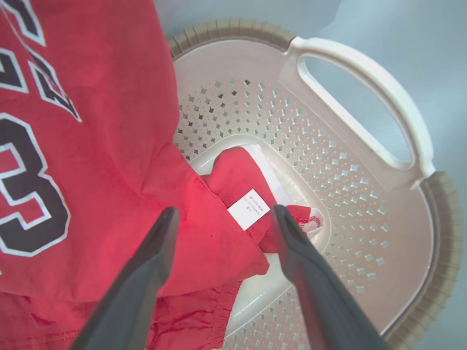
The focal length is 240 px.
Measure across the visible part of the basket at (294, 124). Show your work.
Real size ≈ 19.7 cm
Edge pixels: (188, 29), (457, 270)
Size in pixels = √((457 - 188)² + (270 - 29)²) = 361 px
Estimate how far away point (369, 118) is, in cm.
25.3
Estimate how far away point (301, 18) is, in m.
0.26
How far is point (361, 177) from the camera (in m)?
0.16
